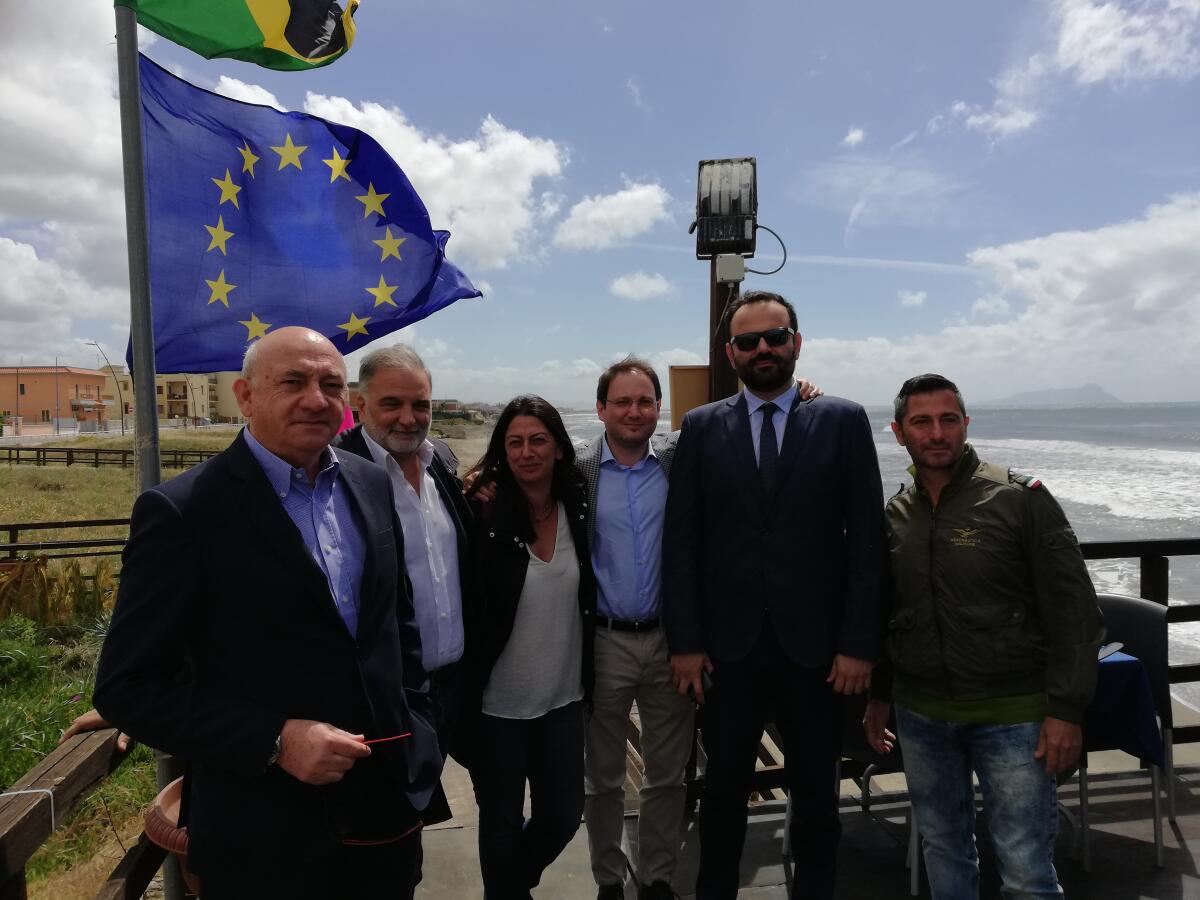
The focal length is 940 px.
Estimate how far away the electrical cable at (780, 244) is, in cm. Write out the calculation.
Edge pixels: (771, 227), (759, 275)
Real size ≈ 19.5 cm
Size in pixels = sqrt((771 - 759)^2 + (275 - 227)^2) = 49 px
Distance = focal length * real size / size in pixels = 940 * 19.5 / 49 = 374.1 cm
